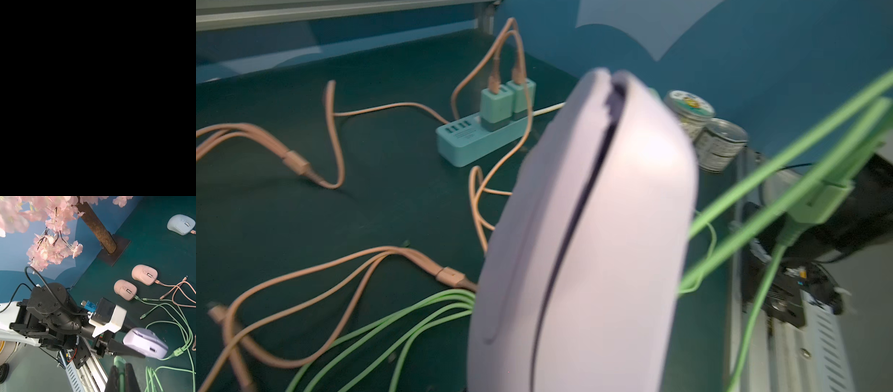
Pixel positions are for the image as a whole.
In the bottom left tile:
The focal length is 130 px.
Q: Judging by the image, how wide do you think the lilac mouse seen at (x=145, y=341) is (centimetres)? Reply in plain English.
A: About 4 centimetres.
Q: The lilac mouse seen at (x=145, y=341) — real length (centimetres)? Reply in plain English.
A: Roughly 7 centimetres.
